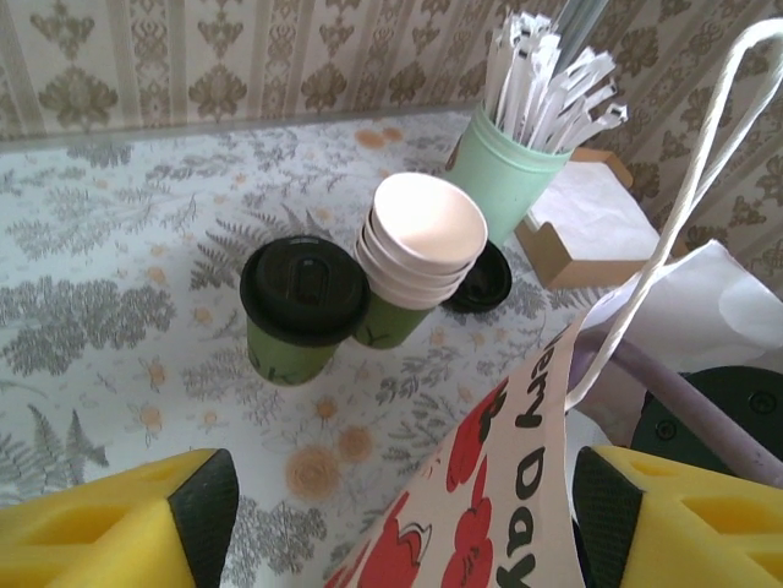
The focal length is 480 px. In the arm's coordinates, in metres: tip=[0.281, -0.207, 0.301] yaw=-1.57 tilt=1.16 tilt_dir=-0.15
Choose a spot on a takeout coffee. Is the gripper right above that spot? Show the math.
Takeout coffee: at (302, 306)
Spot straight below the gripper: below the image
Error right in the image ≈ -0.014 m
Error up in the image ≈ 0.151 m
Image right, in the arm's axes = (cos(yaw), sin(yaw)) = (cos(-1.57), sin(-1.57)) = (0.001, -1.000)
Image up, in the arm's axes = (-sin(yaw), cos(yaw)) = (1.000, 0.001)
Move = error right * image right + error up * image up = -0.014 * (0.001, -1.000) + 0.151 * (1.000, 0.001) = (0.151, 0.014) m
Goal = tip + move = (0.281, -0.207) + (0.151, 0.014) = (0.432, -0.193) m
Length of the move = sqrt(0.151^2 + 0.014^2) = 0.152 m
Lined up (within 0.02 m)? 0.152 >= 0.02, so no
